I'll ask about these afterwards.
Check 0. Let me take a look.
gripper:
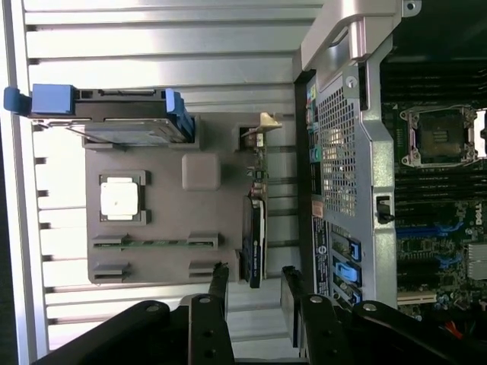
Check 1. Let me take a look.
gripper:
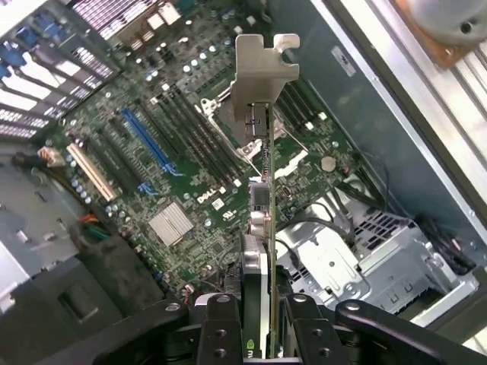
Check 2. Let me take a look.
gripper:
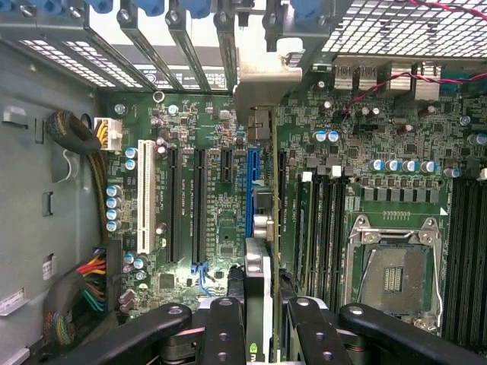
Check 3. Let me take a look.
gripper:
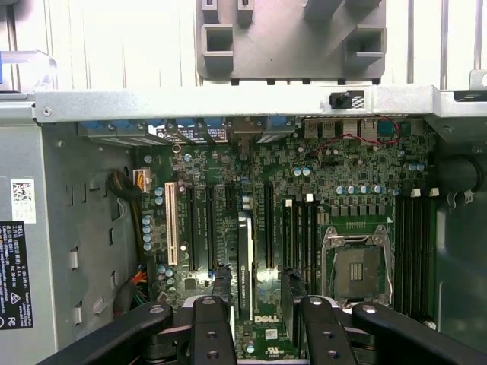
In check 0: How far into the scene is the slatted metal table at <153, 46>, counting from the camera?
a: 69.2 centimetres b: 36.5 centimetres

b

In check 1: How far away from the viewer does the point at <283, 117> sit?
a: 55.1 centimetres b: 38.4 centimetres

b

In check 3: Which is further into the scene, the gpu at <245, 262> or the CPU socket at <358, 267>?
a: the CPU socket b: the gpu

a

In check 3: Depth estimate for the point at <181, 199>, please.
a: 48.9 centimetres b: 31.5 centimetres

b

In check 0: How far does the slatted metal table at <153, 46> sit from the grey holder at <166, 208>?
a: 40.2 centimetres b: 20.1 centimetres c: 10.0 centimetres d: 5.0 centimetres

b

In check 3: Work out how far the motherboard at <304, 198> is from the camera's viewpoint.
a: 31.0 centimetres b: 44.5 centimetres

a

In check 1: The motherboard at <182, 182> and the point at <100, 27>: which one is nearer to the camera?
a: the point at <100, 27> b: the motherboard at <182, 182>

a

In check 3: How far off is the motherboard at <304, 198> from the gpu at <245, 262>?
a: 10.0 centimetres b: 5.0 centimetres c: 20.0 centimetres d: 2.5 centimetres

a

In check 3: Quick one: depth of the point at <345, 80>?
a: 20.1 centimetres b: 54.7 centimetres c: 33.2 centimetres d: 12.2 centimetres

c

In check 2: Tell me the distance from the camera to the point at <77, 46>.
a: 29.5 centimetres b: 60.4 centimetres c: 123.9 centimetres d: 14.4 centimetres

d

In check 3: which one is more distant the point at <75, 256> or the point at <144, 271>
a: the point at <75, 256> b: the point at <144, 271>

b

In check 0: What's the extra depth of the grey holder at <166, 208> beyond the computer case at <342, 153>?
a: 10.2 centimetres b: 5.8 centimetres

a

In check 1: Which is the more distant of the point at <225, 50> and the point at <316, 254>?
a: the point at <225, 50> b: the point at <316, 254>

a

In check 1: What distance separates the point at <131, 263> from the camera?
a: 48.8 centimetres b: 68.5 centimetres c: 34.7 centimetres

c

